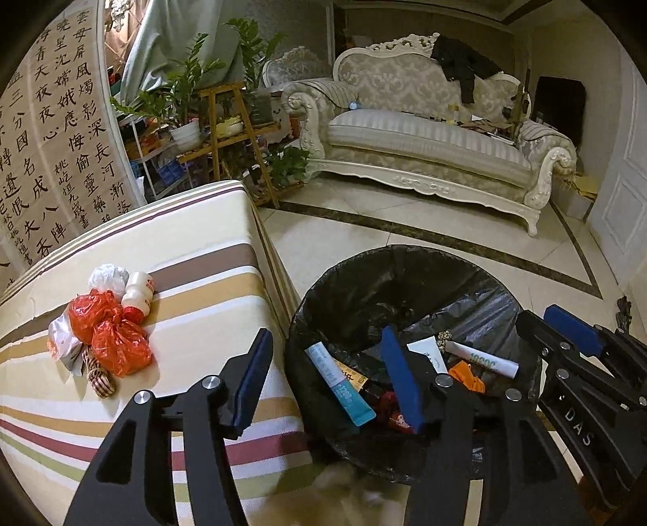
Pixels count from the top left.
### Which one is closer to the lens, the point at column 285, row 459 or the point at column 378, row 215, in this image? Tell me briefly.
That would be the point at column 285, row 459.

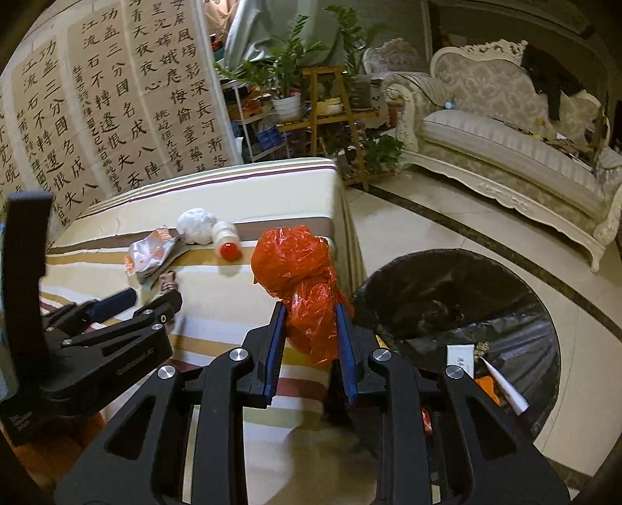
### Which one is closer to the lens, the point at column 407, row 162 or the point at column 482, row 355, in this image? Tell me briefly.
That would be the point at column 482, row 355.

